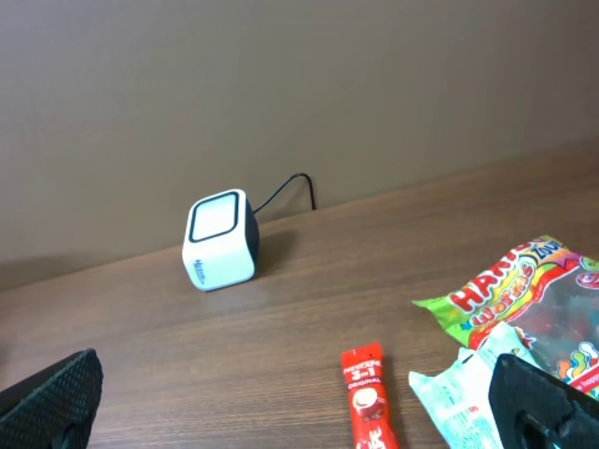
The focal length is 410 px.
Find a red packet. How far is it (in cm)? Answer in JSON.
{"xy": [362, 361], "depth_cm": 32.0}
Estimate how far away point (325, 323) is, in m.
0.40
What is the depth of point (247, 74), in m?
0.56
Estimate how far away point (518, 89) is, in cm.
52.6
